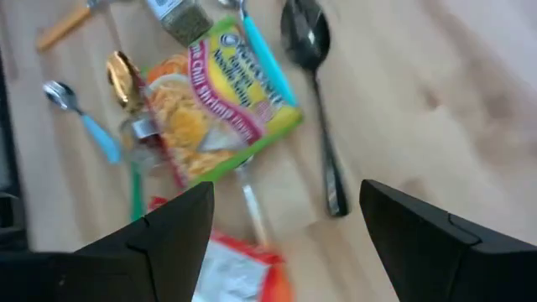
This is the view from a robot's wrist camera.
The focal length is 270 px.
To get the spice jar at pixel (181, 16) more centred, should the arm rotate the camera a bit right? No.
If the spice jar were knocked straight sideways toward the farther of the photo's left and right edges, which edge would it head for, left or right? Right.
